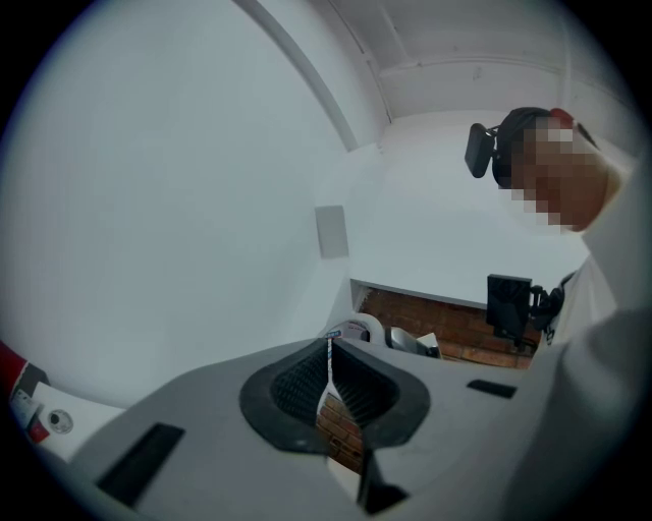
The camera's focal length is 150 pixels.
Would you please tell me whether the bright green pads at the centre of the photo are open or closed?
The pads are black, not green.
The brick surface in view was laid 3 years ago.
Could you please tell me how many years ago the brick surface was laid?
The brick surface was laid 3 years ago.
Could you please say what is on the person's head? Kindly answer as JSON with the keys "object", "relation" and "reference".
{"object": "dark head-mounted device", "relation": "on", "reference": "person's head"}
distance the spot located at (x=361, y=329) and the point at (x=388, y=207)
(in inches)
26.9 inches.
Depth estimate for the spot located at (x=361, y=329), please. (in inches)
7.2 inches.
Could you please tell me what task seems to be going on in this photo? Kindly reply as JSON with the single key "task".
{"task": "holding a thin, pale object between the jaws of a gripper"}
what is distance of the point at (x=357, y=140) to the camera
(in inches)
30.2 inches.
